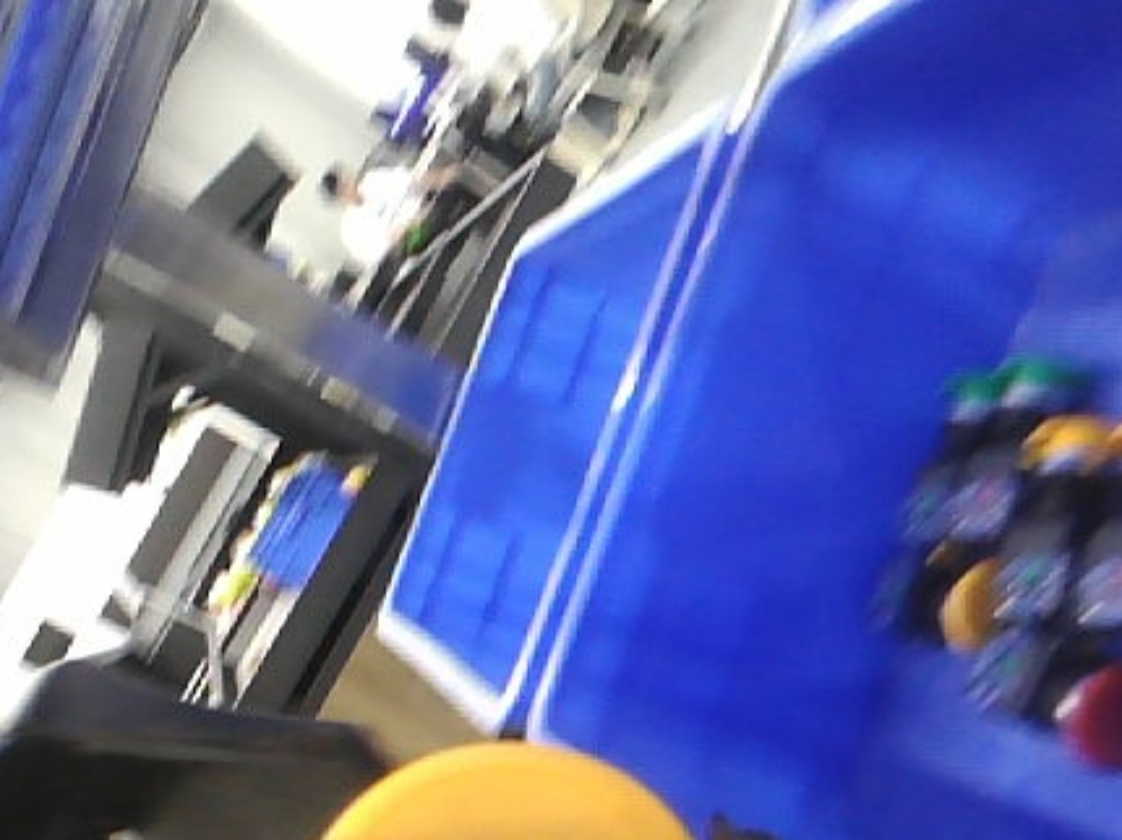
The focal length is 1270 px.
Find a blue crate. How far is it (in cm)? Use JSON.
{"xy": [517, 486], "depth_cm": 108.3}
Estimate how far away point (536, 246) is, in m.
1.00
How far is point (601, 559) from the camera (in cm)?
58.0
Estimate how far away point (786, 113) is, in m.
0.58
